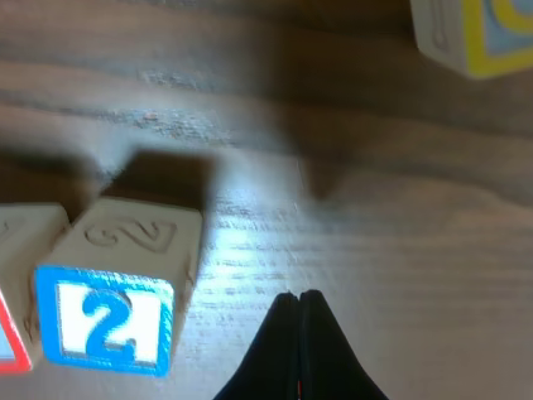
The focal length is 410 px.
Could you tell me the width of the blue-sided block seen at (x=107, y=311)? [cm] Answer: 2.9 cm.
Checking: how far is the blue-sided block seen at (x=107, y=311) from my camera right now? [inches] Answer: 3.5 in.
